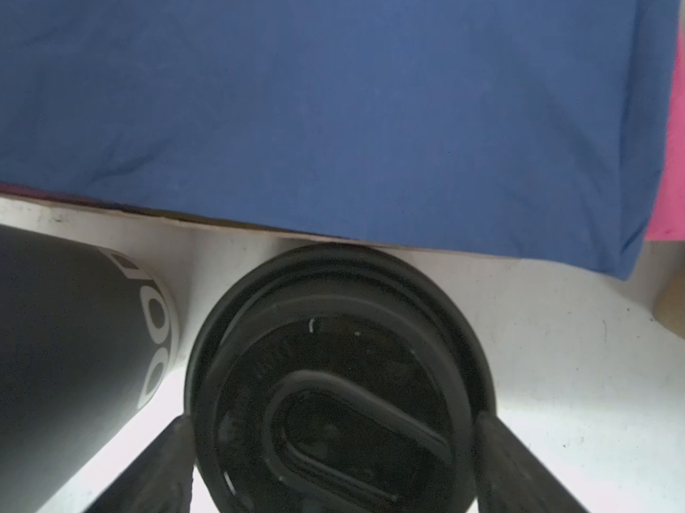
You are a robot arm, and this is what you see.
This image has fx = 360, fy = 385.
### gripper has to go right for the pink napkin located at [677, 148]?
Yep.

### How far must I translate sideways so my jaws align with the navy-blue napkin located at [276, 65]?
Left by 13 mm.

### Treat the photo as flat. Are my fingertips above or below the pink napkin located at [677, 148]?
Below.

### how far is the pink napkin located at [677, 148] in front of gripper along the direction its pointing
29 mm.

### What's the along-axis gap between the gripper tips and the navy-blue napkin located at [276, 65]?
45 mm.

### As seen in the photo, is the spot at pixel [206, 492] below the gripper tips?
Yep.

